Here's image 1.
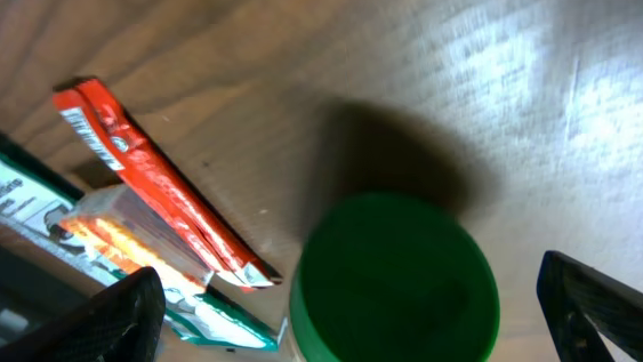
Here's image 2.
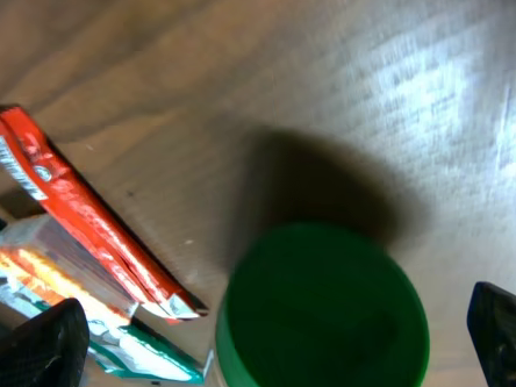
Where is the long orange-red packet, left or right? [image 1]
left
